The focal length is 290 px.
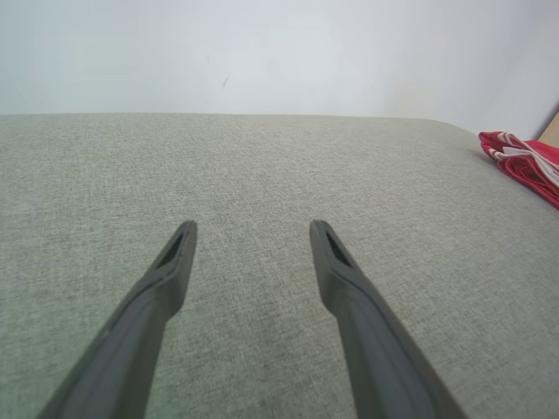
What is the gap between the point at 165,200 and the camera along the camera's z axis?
0.539 ft

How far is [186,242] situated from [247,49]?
0.462 m

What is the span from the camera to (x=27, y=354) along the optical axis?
0.288ft

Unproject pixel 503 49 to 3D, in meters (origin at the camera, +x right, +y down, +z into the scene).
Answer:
(0.564, -0.402, 0.734)

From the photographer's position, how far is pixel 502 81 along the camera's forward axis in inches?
31.85

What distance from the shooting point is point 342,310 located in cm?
7.8

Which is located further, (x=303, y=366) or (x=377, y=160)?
(x=377, y=160)

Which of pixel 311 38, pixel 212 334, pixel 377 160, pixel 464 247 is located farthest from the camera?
pixel 311 38

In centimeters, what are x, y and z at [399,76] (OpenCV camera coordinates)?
(26.4, -29.5, 64.7)

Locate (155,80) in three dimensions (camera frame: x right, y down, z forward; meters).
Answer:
(-0.191, -0.200, 0.416)

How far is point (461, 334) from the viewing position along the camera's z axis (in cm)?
15.0

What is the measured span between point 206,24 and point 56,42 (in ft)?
0.677

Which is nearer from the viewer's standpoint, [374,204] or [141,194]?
[141,194]

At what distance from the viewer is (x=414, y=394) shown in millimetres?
55

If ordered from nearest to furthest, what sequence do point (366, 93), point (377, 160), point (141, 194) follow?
1. point (141, 194)
2. point (377, 160)
3. point (366, 93)

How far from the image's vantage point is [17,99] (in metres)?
0.336

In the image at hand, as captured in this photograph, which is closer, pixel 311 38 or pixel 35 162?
pixel 35 162

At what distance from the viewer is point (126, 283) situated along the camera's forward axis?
0.386ft

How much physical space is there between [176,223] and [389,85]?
2.121ft

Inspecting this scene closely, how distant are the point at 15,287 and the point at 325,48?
574mm

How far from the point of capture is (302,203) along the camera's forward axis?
0.197 m

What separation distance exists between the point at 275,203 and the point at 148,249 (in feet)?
0.280

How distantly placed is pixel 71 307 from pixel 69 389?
7.0 cm
